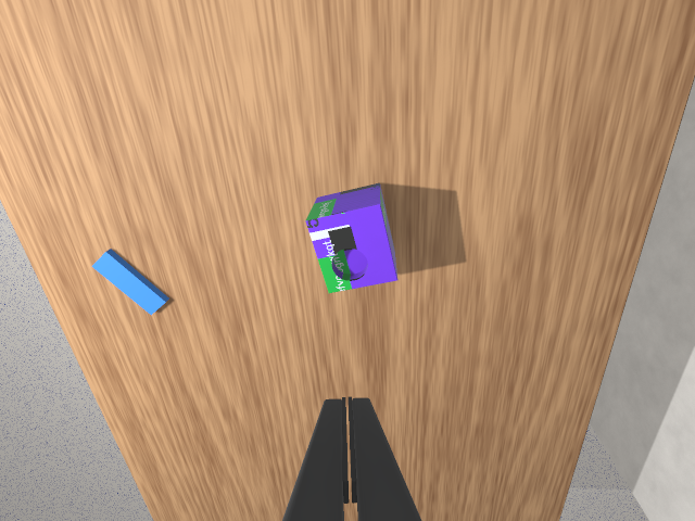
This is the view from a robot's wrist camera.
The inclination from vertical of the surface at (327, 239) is 90°.
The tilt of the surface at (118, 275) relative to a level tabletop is 0°.
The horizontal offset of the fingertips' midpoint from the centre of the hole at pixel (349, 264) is 14 mm.
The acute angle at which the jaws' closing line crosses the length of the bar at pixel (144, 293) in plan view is 51°.
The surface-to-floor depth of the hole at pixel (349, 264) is 11 mm.
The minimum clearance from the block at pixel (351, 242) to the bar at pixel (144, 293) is 172 mm.
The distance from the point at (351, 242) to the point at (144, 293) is 223 mm.
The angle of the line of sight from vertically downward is 26°.
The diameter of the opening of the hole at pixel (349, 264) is 27 mm.
